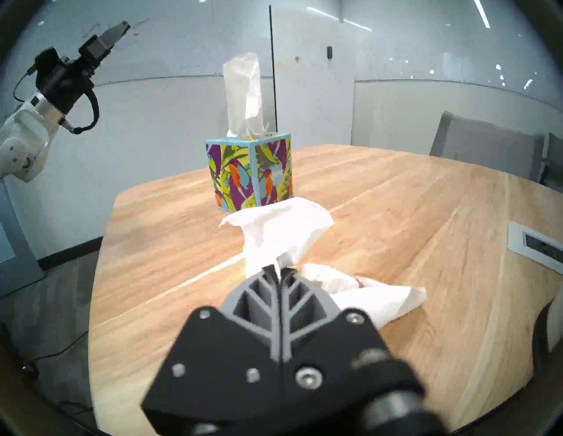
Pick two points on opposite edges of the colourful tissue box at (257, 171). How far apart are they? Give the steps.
Physical size ≈ 14.7 cm
Edges: (211, 176), (291, 169)
Apparent size = √((291 - 211)² + (176 - 169)²) = 80 px
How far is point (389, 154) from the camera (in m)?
0.797
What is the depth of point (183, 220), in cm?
37.9
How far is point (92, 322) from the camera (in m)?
0.181
